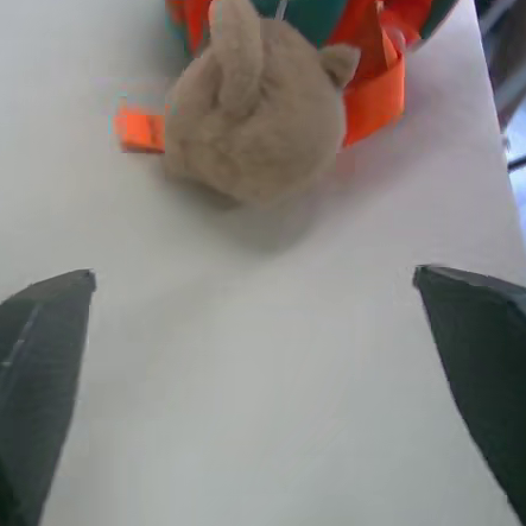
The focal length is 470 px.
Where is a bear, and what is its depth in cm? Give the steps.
Position in the image: (253, 111)
Endpoints: (183, 72), (339, 146)
Size in the image = √((339 − 183)² + (146 − 72)²) = 173 px
True size ≈ 7.1 cm
Depth = focal length × true size ÷ size in the image = 470 × 7.1 ÷ 173 = 19.3 cm
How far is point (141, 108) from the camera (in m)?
0.254
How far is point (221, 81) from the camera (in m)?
0.180
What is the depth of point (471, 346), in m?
0.082
